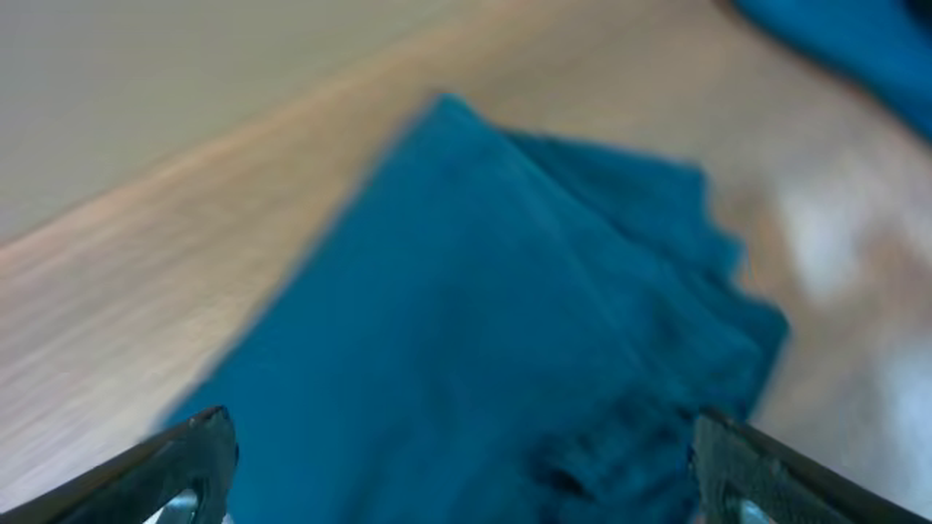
**how far forward must the claw go to be level with the navy cloth near column 476, row 368
Answer in cm. Leave out the unit.**
14

